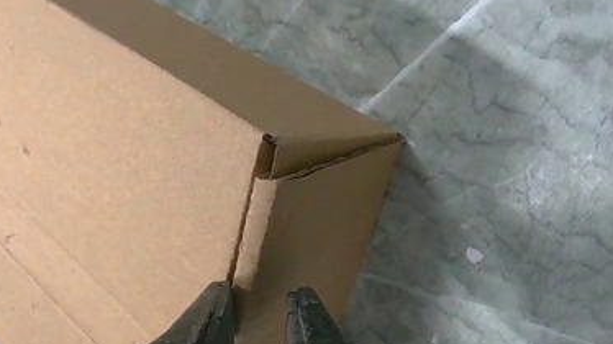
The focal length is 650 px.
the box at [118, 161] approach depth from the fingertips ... 1.4 inches
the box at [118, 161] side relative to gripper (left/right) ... Left
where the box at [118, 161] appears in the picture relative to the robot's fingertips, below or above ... Above
